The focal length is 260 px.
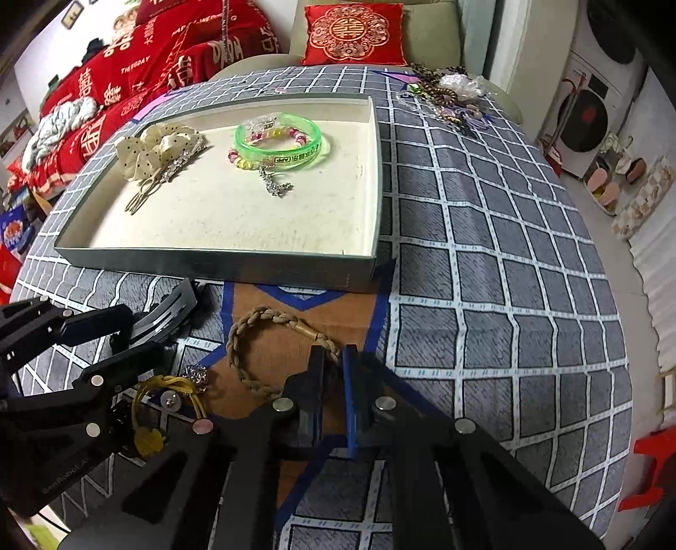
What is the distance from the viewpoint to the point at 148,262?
0.138 metres

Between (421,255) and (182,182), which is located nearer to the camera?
(421,255)

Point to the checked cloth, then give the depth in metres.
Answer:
(486, 262), 0.155 metres

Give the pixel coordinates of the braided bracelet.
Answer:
[254, 338]

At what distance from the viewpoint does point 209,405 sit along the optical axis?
4.66 inches

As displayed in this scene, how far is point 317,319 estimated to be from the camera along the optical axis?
14.0 cm

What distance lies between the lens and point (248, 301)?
0.146m

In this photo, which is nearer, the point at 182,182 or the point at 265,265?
the point at 265,265

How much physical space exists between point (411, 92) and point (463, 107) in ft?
0.268

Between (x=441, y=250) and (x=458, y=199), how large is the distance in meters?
0.059

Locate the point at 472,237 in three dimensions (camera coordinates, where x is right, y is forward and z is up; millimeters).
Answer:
(102, 164, 37)

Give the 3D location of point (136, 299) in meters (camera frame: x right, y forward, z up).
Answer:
(-0.138, 0.147, -0.007)

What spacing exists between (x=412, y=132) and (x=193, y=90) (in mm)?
492

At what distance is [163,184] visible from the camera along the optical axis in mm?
201

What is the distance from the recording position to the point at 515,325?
0.133 m

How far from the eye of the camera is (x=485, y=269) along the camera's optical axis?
6.02 inches

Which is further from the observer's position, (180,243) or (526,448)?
(180,243)

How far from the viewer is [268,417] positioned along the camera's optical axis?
73 millimetres

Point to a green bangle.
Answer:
[277,146]

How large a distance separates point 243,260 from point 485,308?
142mm
